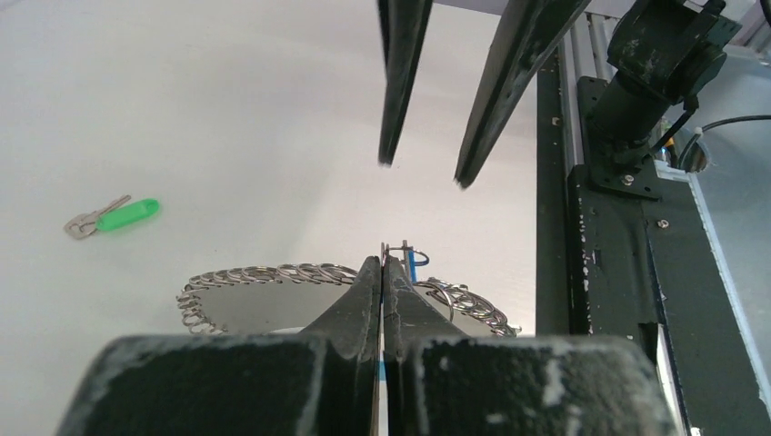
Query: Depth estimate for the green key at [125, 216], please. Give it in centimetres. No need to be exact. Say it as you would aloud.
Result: thirty-two centimetres
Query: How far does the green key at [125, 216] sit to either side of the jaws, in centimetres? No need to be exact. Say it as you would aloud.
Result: left by twenty-two centimetres
